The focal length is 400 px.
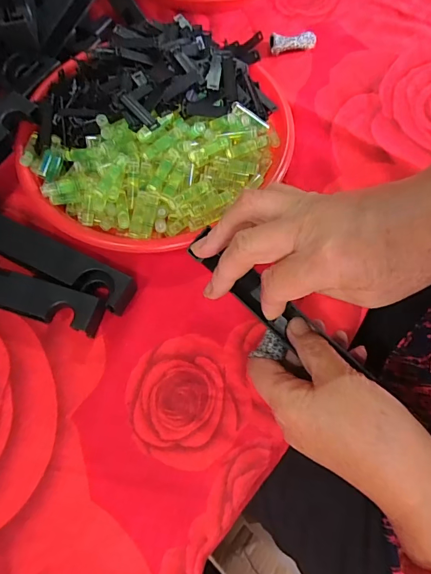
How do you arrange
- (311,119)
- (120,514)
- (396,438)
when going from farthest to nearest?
(311,119)
(120,514)
(396,438)

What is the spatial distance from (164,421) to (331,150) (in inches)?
11.66

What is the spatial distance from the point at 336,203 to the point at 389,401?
115 mm

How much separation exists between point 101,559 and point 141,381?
12.3 centimetres

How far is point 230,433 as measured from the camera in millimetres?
299

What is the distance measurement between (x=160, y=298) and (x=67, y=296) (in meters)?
0.075

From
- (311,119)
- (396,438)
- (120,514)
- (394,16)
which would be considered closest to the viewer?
(396,438)

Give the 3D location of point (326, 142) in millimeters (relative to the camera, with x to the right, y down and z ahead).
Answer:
(111, -144, 397)

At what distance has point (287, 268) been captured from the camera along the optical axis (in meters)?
0.227

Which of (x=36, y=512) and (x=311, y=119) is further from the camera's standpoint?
(x=311, y=119)

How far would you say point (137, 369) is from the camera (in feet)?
1.047

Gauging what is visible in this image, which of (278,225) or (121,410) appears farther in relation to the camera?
(121,410)

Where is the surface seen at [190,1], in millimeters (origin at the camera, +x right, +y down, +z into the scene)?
(-29, -328, 458)

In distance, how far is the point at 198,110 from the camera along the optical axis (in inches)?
13.85

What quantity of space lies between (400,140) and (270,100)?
13.7cm

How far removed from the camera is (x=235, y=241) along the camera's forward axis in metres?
0.237

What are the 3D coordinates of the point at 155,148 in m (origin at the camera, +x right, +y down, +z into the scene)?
(-0.051, -0.119, 0.342)

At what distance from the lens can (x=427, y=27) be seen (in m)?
0.462

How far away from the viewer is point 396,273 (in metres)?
0.209

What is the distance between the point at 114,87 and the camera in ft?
1.125

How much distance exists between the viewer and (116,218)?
1.116ft

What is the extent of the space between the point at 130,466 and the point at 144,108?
282mm

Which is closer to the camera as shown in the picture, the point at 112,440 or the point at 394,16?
the point at 112,440
